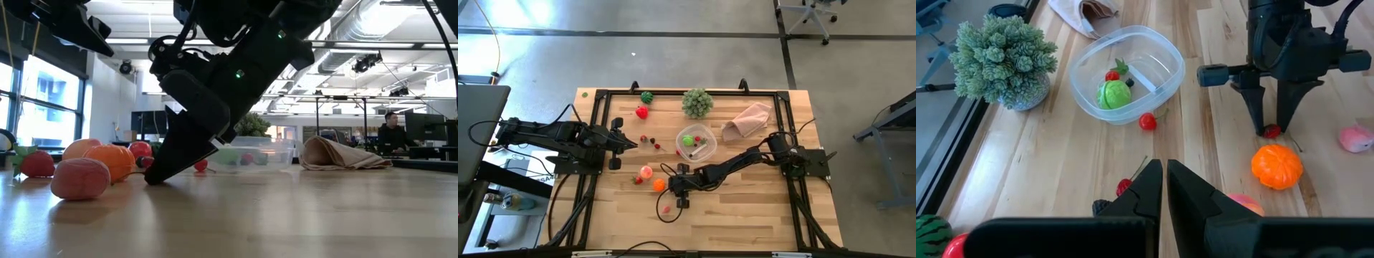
To point my fingers straight at the watermelon at pixel (928,235), up or down in my image? Tell me briefly.
Direction: down.
From the tips of the fingers, how far forward along the approach axis is the watermelon at pixel (928,235)? Tell me briefly.
Approx. 136 millimetres.
How far laterally do the gripper fingers have to travel to be aligned with the watermelon at pixel (928,235)? Tell me briefly.
It comes to 292 millimetres to the left.
